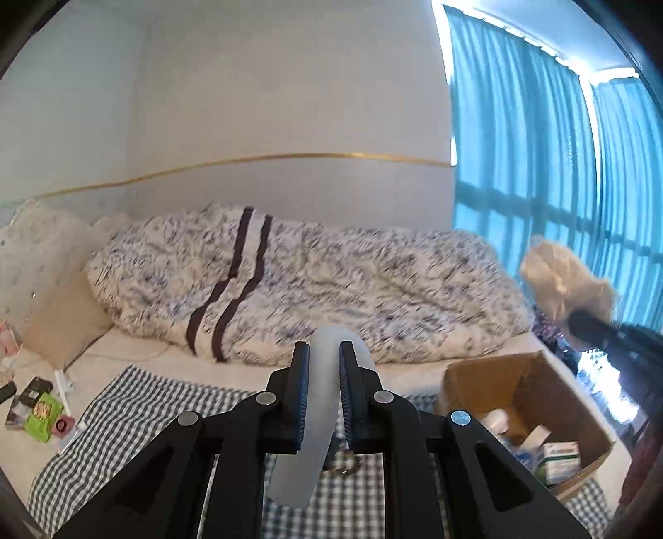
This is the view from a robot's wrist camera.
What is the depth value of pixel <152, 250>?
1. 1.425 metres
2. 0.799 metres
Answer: 2
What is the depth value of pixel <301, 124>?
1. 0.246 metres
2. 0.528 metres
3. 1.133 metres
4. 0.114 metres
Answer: 3
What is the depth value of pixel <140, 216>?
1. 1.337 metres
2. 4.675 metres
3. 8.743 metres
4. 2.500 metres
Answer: 1
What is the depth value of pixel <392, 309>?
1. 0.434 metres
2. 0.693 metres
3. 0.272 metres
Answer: 2
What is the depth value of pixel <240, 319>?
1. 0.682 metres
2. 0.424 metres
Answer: 1
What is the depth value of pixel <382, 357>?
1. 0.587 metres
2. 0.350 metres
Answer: 1
